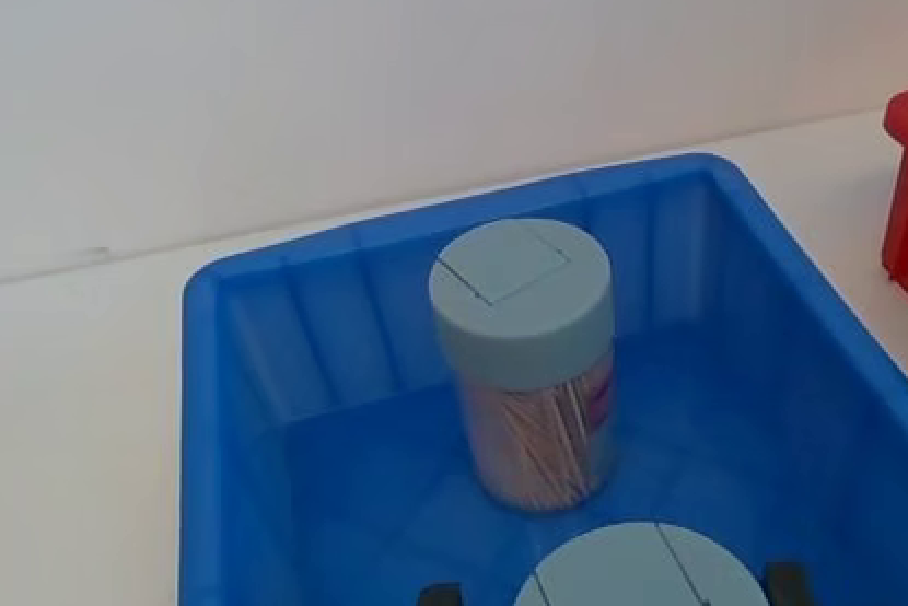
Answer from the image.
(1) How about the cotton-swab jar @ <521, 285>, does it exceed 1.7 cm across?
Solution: Yes.
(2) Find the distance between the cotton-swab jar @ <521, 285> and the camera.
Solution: About 22.0 cm.
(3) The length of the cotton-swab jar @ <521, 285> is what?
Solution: About 8.8 cm.
